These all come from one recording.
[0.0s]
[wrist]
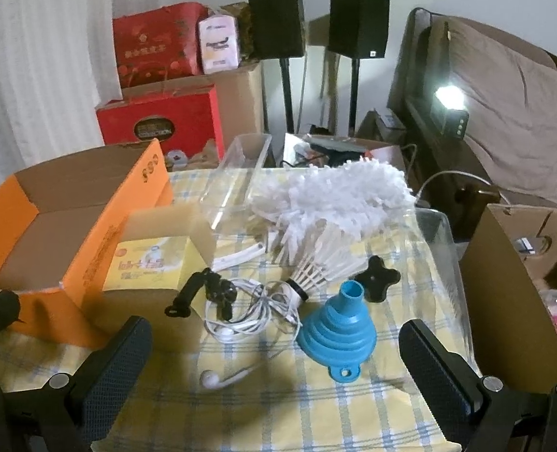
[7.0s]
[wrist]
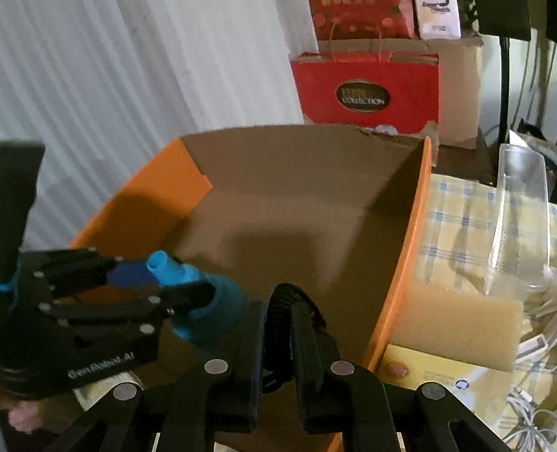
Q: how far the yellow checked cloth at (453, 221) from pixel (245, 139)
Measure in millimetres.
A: Roughly 238 millimetres in a straight line.
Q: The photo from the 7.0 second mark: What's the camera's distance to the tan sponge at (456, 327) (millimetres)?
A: 125 millimetres.
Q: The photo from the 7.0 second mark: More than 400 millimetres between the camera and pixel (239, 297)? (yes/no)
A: no
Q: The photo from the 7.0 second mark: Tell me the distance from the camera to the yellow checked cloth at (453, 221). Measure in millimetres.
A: Somewhere near 262 millimetres.
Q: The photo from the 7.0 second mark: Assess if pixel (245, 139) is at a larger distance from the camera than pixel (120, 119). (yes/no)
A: no
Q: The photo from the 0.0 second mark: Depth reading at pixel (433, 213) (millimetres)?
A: 293 millimetres from the camera.
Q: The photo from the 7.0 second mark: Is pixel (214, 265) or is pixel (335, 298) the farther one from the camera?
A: Pixel (214, 265) is the more distant one.
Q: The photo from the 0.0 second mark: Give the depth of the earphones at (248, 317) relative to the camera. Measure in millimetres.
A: Roughly 256 millimetres from the viewpoint.
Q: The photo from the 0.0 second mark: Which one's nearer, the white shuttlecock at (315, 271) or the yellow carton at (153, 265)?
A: The yellow carton, by the look of it.
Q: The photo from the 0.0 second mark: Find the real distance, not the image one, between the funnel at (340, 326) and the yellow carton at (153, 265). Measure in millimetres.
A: Somewhere around 146 millimetres.
